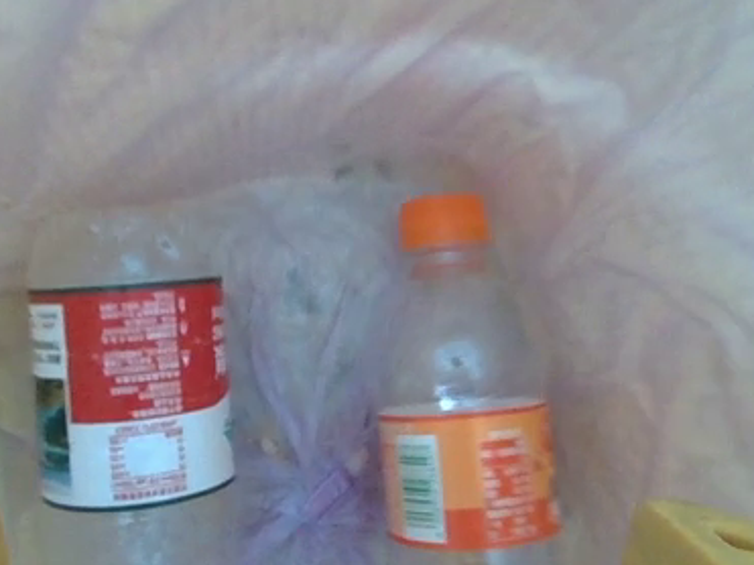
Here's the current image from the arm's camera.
Which of the two gets the larger horizontal pixel coordinate, the orange-capped bottle seen at (466,466) or the red-labelled bottle seen at (131,395)? Answer: the orange-capped bottle
Is the red-labelled bottle seen at (131,395) the wrong answer to 'which is more to the left in this image, the red-labelled bottle seen at (131,395) or the orange-capped bottle seen at (466,466)?' Answer: no
